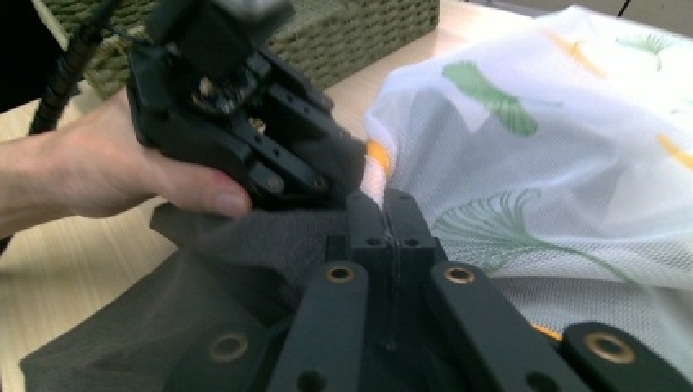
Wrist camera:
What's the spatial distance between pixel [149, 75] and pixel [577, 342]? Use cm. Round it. It's about 16 cm.
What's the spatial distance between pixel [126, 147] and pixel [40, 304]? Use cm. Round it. It's about 17 cm.
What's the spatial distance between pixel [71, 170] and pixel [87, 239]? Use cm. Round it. It's about 14 cm.
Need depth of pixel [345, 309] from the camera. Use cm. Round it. 6 cm.
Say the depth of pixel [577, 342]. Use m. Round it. Its depth is about 0.05 m.
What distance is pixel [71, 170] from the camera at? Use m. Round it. About 0.17 m from the camera.
